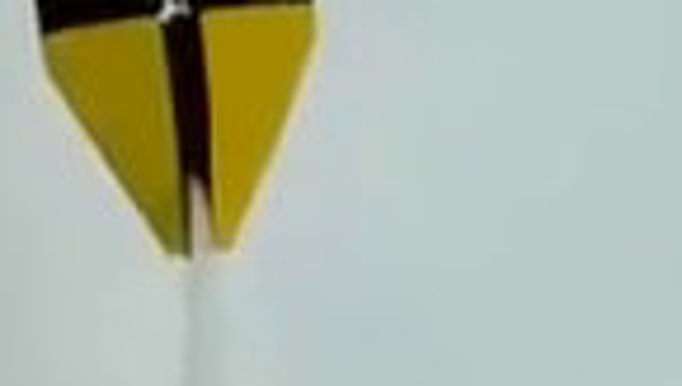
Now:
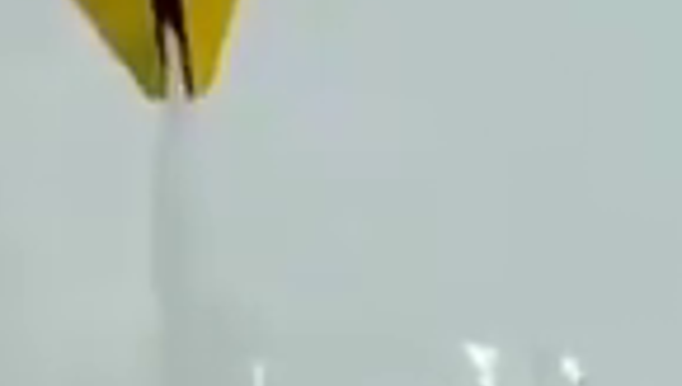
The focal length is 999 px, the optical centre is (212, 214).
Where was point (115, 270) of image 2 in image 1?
[137, 336]
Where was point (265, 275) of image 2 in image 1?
[290, 349]
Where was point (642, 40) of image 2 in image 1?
out of view
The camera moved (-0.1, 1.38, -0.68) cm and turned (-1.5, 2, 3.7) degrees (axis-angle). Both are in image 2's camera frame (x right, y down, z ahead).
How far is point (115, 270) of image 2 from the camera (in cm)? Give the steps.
Match in image 1: (137, 336)
Lens distortion: small
Corrected for the turn = (137, 336) rotated by (1.5, -2, -3.7) degrees = (109, 316)
Disparity in y = 316 − 270 = 46 px
Pixels from centre = 316 − 214 = 102 px
Depth = (focal length × move down − pixels from centre × move ahead) / disparity = (999 × 1.38 − 102 × (-0.68)) / 46 = (1378.62 − (-69.36)) / 46 = 1447.98 / 46 = 31.5 cm
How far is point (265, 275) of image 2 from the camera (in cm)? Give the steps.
Match in image 1: (290, 349)
Lens distortion: small
Corrected for the turn = (290, 349) rotated by (1.5, -2, -3.7) degrees = (262, 318)
Disparity in y = 318 − 275 = 43 px
Pixels from centre = 318 − 214 = 104 px
Depth = (focal length × move down − pixels from centre × move ahead) / disparity = (999 × 1.38 − 104 × (-0.68)) / 43 = (1378.62 − (-70.72)) / 43 = 1449.34 / 43 = 33.7 cm
